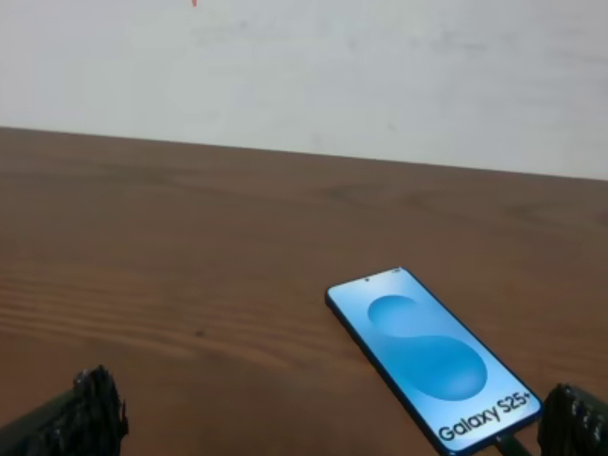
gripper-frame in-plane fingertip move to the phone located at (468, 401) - right 8.2 cm, then down 14.7 cm
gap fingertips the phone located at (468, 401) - 22.7 cm
